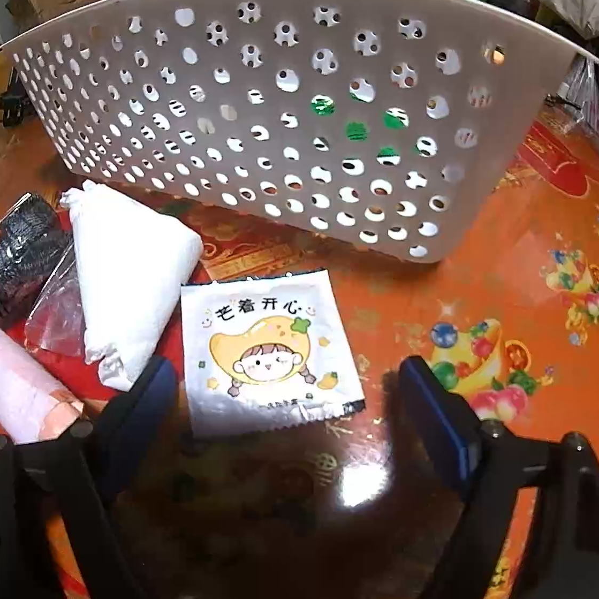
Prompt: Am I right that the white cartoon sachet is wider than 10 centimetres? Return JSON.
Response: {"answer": false}

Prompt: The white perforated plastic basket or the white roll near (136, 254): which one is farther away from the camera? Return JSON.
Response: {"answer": "white roll"}

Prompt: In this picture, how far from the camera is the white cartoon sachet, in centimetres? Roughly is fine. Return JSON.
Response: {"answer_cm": 12}

